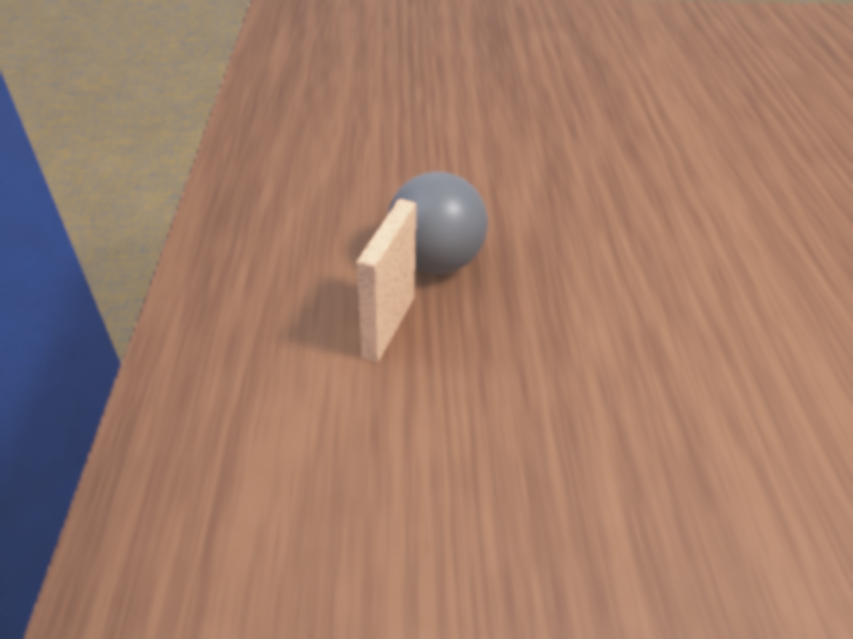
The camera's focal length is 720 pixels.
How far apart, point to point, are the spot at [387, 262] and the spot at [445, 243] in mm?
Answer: 62 mm
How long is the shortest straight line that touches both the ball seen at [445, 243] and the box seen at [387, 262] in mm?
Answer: 7 mm
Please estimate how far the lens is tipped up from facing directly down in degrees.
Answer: 45°
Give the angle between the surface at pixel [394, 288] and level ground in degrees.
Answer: 90°
